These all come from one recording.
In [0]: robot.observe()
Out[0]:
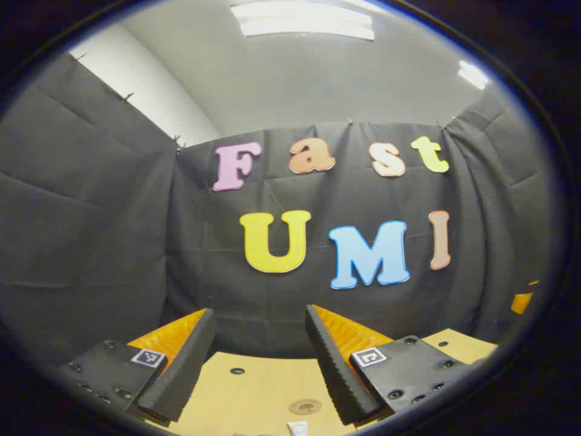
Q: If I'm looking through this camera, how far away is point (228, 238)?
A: 43.0 inches from the camera.
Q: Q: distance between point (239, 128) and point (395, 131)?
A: Around 113.8 inches, point to point.
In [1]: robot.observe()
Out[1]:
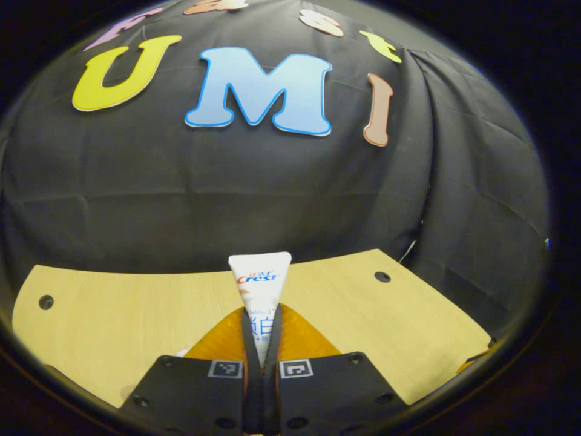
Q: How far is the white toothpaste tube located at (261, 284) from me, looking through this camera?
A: Estimated at 5.4 inches.
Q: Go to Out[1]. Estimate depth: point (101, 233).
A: The depth is 12.8 inches.
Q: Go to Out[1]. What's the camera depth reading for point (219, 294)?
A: 13.5 inches or so.
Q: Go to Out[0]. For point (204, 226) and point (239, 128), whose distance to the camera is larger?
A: Point (239, 128) is further away.
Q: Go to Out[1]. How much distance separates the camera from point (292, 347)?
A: I'd estimate 3.1 inches.
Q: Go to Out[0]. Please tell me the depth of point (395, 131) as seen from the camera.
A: It's about 51.0 inches away.
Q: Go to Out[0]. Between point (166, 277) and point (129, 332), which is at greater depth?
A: Point (166, 277) is the more distant one.
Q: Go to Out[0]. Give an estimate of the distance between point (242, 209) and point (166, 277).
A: ~29.1 inches
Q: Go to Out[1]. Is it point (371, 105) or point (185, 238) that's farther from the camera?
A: I think point (371, 105).
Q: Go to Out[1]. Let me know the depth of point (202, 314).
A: Close to 11.1 inches.
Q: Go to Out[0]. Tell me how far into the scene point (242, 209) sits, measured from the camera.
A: Estimated at 45.6 inches.
